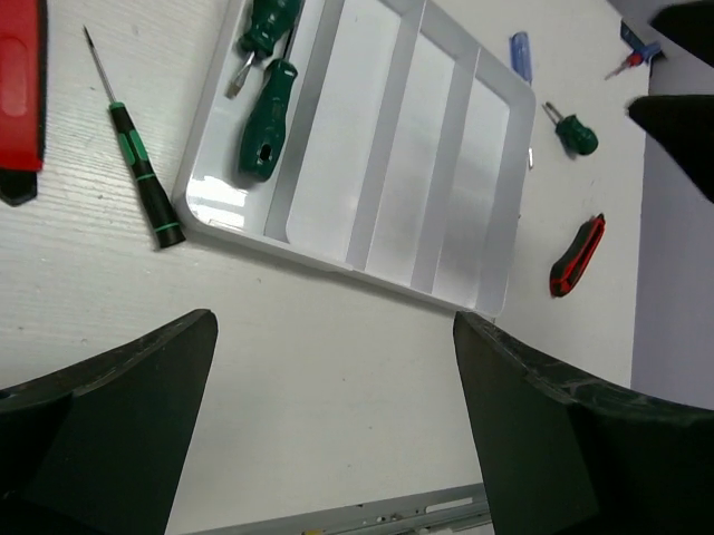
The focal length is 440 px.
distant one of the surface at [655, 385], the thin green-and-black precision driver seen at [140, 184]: the surface at [655, 385]
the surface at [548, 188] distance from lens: 57.2 cm
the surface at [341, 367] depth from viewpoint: 38.8 cm
